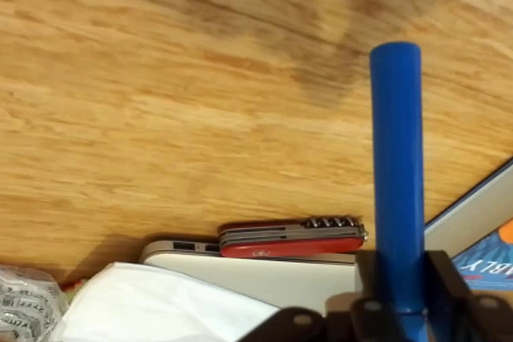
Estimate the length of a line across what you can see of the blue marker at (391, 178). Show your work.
Real size ≈ 1.6 cm
Endpoints: (374, 179), (422, 178)
Apparent size = √((422 - 374)² + (179 - 178)²) = 48 px
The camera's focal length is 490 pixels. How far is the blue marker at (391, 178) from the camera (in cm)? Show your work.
Depth = focal length · real size / apparent size = 490 · 1.6 / 48 = 16.3 cm
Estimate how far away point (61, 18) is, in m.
0.159
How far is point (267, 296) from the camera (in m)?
0.346
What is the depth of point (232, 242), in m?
0.278
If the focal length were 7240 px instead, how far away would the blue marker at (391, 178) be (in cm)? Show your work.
Depth = focal length · real size / apparent size = 7240 · 1.6 / 48 = 241.3 cm
